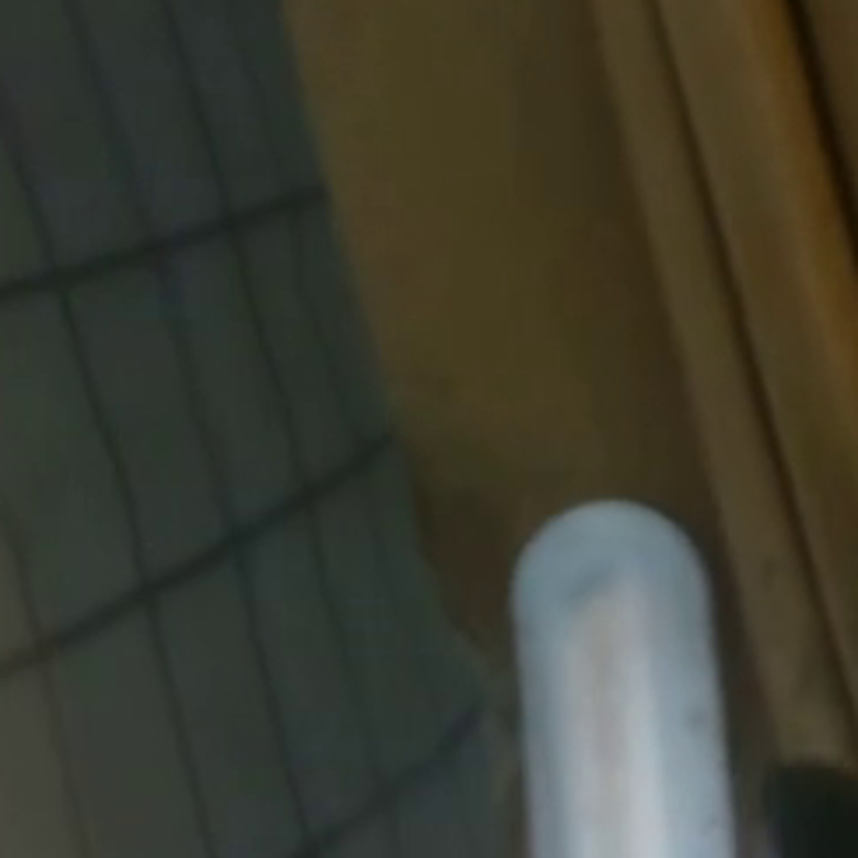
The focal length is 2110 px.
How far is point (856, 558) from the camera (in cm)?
15.9
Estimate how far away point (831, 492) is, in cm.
15.8
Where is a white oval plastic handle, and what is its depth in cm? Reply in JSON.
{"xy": [607, 590], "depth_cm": 17.0}
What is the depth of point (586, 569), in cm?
17.1
